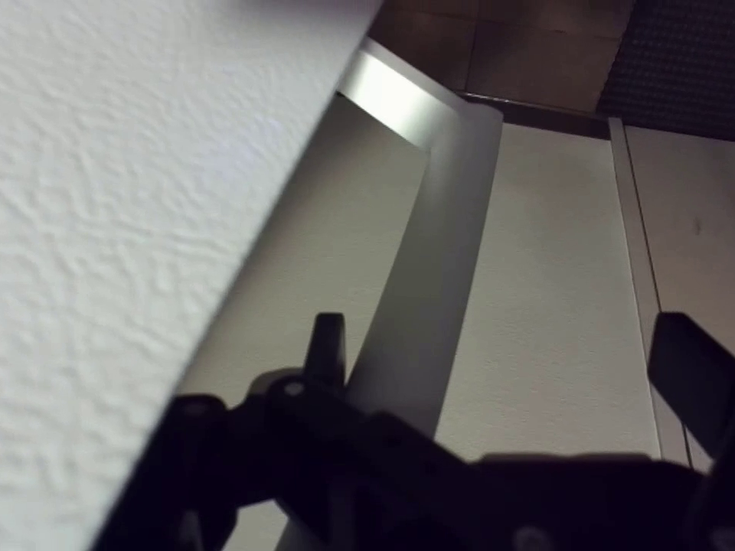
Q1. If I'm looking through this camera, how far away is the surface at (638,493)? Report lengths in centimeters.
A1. Around 8.7 centimeters

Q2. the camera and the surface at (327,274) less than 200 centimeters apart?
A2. Yes

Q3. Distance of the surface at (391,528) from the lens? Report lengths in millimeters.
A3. Around 85 millimeters

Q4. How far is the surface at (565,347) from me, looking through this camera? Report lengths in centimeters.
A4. Around 97.9 centimeters

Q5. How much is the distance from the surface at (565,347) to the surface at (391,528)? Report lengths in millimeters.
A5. Around 964 millimeters

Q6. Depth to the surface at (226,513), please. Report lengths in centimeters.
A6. Around 11.3 centimeters

